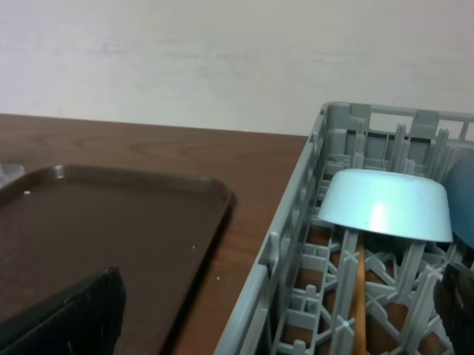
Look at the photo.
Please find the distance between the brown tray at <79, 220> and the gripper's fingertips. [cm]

36.8cm

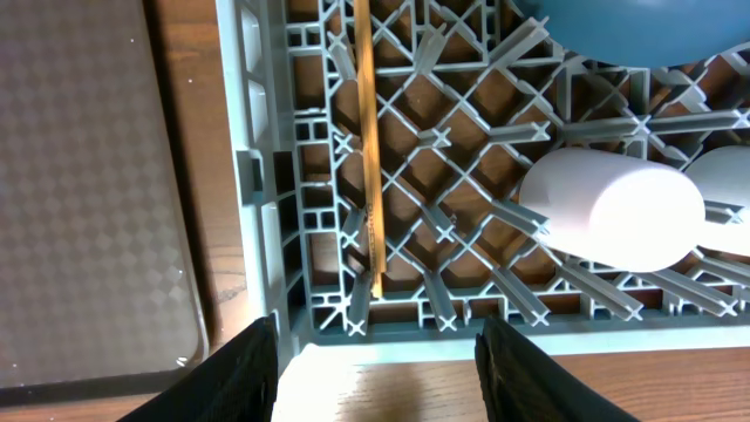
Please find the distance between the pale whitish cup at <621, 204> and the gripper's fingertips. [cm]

16.3cm

